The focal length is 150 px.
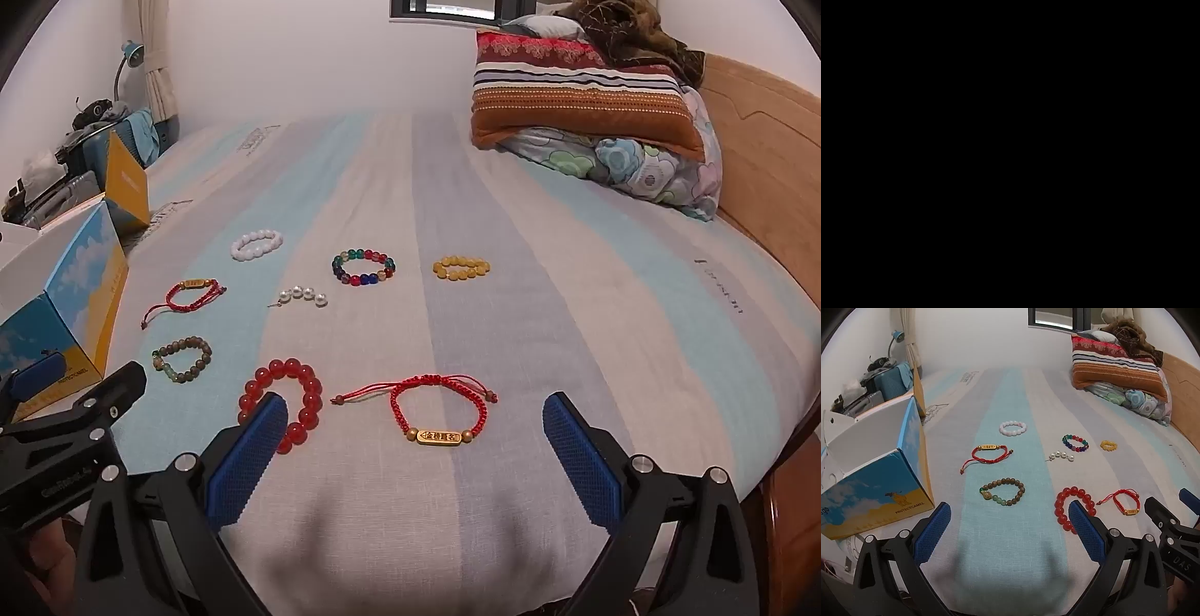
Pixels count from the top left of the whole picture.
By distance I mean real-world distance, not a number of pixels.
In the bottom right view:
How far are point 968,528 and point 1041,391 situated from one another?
26.64 inches

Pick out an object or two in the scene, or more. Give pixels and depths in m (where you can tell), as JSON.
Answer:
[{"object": "bed", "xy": [1010, 545], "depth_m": 0.168}, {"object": "open box", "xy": [880, 488]}]

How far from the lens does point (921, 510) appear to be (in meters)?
0.188

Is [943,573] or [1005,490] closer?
[943,573]

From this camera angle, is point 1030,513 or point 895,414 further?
point 895,414

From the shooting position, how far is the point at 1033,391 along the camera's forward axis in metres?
0.638

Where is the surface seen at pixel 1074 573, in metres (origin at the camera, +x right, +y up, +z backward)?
(0.082, -0.140, -0.133)

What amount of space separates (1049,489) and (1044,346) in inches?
47.91

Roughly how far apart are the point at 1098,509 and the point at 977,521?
0.619ft

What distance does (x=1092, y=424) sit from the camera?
15.85 inches

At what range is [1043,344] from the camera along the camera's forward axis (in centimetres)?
86.7

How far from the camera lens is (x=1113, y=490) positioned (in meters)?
0.222

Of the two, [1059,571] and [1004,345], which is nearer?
[1059,571]

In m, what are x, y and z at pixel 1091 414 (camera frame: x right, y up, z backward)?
(0.314, 0.185, -0.469)

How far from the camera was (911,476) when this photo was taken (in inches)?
5.77

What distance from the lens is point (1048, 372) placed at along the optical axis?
0.930m

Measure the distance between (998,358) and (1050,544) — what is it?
49.75 inches

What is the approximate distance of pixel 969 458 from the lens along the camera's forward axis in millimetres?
278
